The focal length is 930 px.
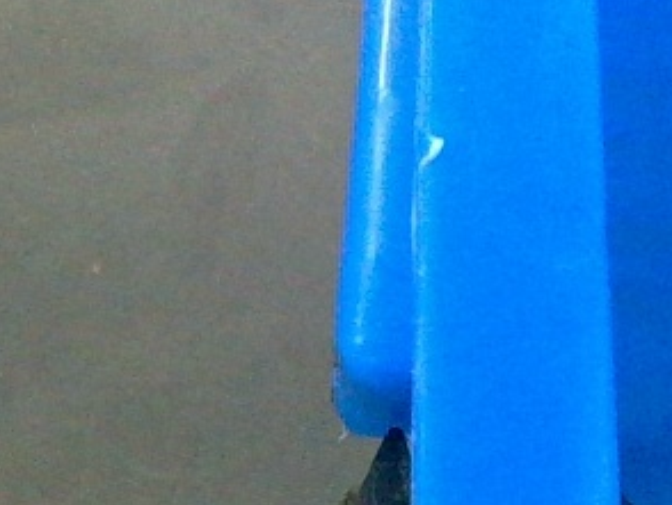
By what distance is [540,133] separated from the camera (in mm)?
72

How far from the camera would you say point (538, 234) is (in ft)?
0.229

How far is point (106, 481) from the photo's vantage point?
0.448 m

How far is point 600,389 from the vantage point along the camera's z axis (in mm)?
67

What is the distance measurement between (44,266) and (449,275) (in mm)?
546

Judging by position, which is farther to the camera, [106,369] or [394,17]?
[106,369]

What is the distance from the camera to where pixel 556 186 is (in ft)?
0.232

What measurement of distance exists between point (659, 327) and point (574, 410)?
17.6 cm

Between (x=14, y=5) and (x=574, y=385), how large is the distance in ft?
2.971

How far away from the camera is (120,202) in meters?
0.634

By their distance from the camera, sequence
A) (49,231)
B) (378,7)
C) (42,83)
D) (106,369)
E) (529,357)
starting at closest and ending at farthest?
(529,357), (378,7), (106,369), (49,231), (42,83)

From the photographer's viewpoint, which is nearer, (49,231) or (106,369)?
(106,369)

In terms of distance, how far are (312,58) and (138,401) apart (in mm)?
400

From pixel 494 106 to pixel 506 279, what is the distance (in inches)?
0.57

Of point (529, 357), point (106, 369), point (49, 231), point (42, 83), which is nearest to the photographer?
point (529, 357)

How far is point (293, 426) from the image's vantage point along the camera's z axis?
46.7cm

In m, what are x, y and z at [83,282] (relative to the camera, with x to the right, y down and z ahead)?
(-0.152, 0.018, 0.568)

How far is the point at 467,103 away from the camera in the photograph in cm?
7.4

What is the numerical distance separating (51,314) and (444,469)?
0.510 m

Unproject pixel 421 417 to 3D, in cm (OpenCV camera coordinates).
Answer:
(0.7, 1.2, 6.8)

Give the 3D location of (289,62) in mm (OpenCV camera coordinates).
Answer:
(-38, -161, 786)

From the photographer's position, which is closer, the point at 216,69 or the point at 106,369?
the point at 106,369

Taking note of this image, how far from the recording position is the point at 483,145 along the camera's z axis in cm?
7.3
